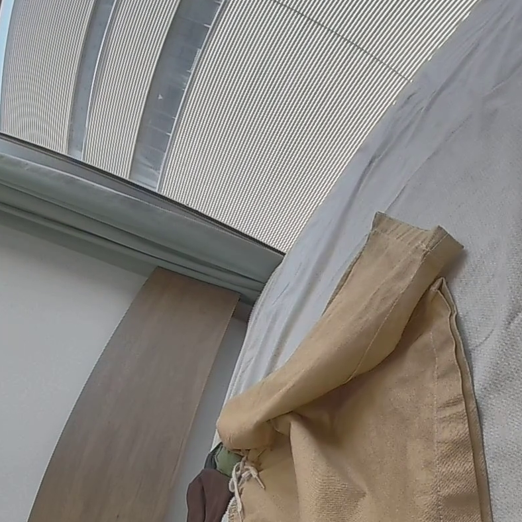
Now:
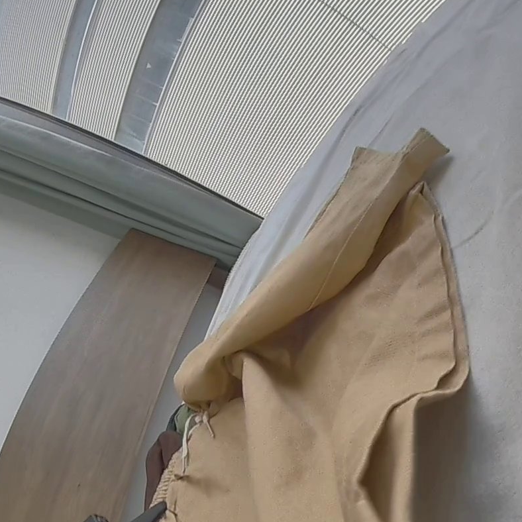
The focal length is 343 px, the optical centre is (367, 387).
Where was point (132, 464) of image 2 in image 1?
[168, 495]
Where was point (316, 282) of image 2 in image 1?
[354, 362]
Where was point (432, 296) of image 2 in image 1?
[449, 388]
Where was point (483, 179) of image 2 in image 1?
[494, 286]
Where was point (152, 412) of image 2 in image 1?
[186, 444]
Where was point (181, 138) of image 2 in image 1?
[197, 172]
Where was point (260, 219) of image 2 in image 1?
[280, 255]
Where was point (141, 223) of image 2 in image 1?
[166, 262]
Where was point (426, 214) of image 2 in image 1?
[444, 309]
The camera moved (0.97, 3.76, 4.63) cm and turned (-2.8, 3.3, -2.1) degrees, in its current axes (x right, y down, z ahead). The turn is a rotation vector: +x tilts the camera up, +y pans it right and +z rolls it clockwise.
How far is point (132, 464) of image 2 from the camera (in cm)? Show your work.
In image 1: (168, 495)
Lens distortion: too large to triangulate
Estimated depth ≈ 85.3 cm
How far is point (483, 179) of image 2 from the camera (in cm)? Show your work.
In image 1: (494, 286)
Lens distortion: too large to triangulate
Estimated depth ≈ 15.7 cm
